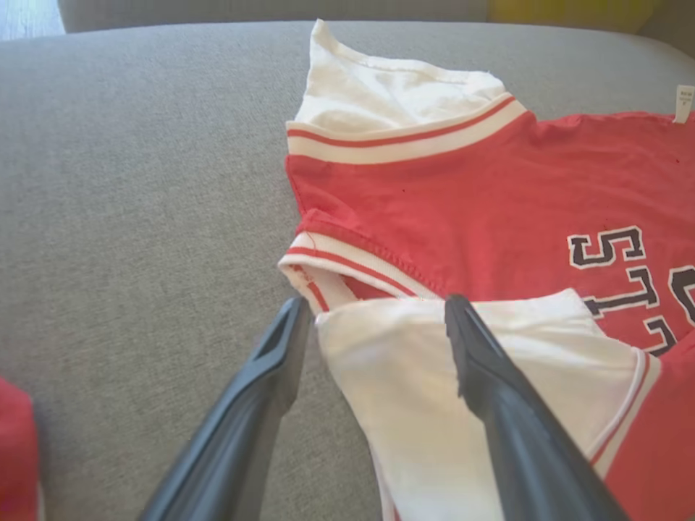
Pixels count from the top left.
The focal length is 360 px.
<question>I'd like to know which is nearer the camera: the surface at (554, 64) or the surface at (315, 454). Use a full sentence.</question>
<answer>From the camera's viewpoint, the closer of the surface at (554, 64) and the surface at (315, 454) is the surface at (315, 454).</answer>
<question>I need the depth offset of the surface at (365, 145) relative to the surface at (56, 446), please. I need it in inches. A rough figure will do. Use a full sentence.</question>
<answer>The range offset of the surface at (365, 145) beyond the surface at (56, 446) is 3 in.</answer>
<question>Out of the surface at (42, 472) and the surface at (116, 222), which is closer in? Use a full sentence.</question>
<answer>Weighing the surface at (42, 472) against the surface at (116, 222) for camera distance, the nearer is the surface at (42, 472).</answer>
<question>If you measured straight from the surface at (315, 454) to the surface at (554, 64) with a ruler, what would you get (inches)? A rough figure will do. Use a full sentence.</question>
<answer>The Euclidean distance from the surface at (315, 454) to the surface at (554, 64) measures 15 in.</answer>
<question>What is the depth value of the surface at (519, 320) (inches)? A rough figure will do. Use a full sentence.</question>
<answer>The surface at (519, 320) lies at roughly 6 in from the camera.</answer>
